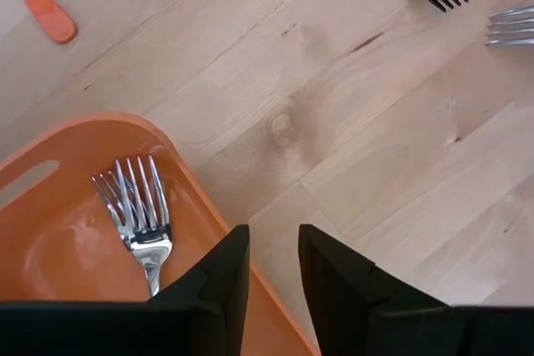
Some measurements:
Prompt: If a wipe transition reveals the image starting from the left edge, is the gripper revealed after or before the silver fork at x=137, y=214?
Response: after

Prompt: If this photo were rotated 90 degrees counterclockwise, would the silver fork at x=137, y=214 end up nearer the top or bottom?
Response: bottom

